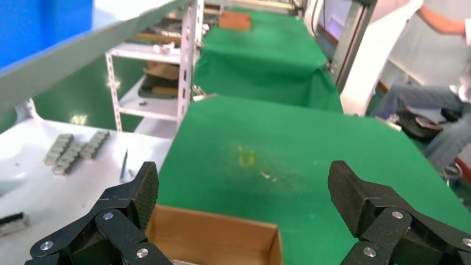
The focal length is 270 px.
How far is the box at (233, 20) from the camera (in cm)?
162.8
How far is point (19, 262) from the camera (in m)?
0.451
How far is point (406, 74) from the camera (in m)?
2.888
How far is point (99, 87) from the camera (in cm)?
215.1
